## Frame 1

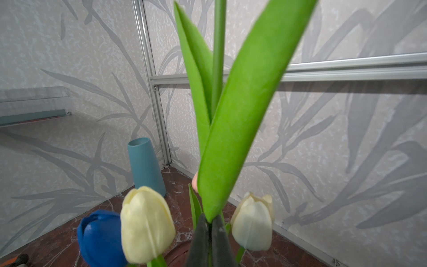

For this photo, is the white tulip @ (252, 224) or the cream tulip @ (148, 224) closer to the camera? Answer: the cream tulip
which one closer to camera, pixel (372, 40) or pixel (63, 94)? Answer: pixel (372, 40)
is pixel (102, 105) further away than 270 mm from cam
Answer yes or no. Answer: yes
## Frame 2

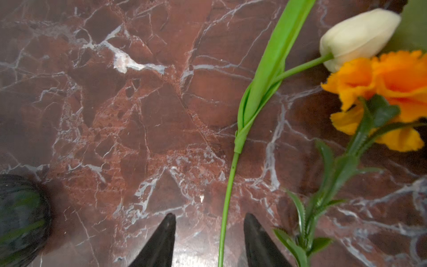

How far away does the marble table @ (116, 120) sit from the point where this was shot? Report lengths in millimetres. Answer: 170 mm
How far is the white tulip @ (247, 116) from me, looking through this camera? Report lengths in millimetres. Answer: 131 mm
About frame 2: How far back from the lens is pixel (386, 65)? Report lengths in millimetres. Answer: 85 mm
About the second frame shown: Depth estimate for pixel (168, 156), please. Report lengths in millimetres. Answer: 159 mm
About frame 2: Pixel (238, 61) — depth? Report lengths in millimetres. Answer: 152 mm
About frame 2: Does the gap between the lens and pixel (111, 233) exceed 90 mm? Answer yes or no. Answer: yes
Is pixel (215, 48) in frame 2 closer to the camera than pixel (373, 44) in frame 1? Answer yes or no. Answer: yes
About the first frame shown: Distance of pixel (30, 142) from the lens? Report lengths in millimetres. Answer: 468 mm
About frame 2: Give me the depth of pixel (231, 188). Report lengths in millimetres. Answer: 147 mm
